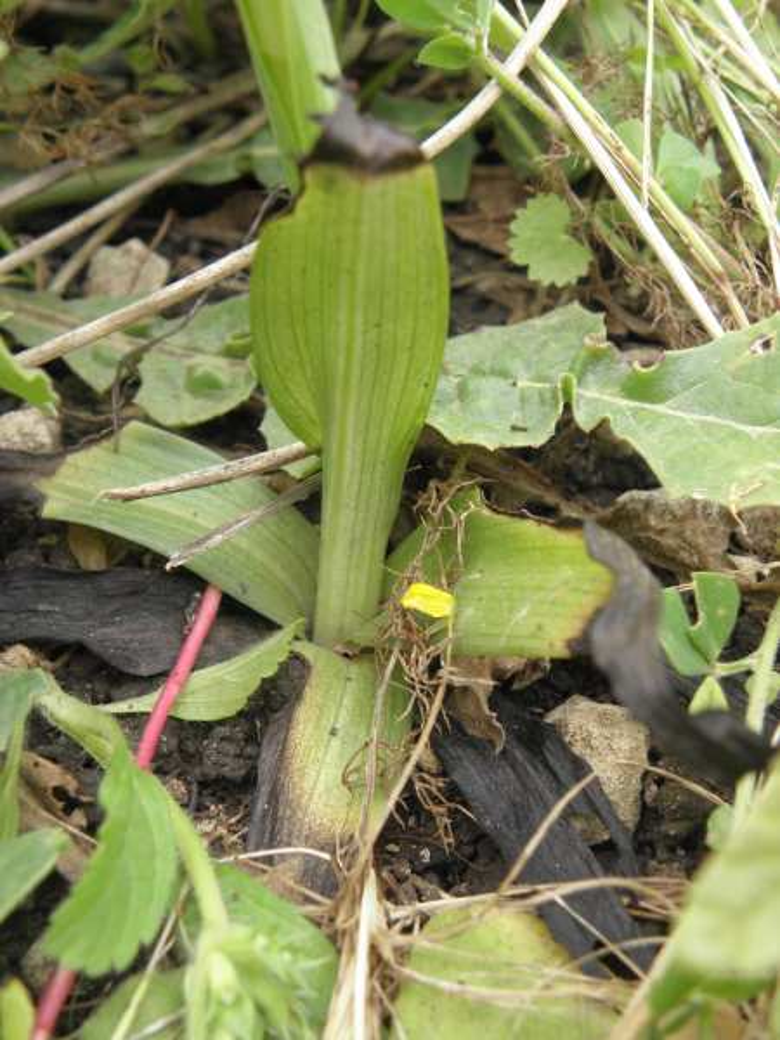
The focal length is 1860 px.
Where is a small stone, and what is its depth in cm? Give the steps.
Location: (605, 756)
Edges: (586, 697), (631, 831)
Span in the image = √((631 - 586)² + (831 - 697)²) = 141 px
Actual span ≈ 2.1 cm
Depth = focal length × actual span / span in the image = 1860 × 2.1 / 141 = 27.7 cm
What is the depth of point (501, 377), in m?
0.309
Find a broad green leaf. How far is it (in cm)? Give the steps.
Location: (366, 357)
Edges: (345, 638), (356, 118)
Span in the image = √((356 - 345)² + (638 - 118)²) = 520 px
Actual span ≈ 7.3 cm
Depth = focal length × actual span / span in the image = 1860 × 7.3 / 520 = 26.1 cm
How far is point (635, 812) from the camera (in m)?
0.276
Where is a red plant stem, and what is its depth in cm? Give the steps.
Location: (143, 760)
Edges: (39, 1037), (215, 586)
Span in the image = √((215 - 39)² + (1037 - 586)²) = 484 px
Actual span ≈ 7.1 cm
Depth = focal length × actual span / span in the image = 1860 × 7.1 / 484 = 27.3 cm
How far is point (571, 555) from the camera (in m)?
0.267
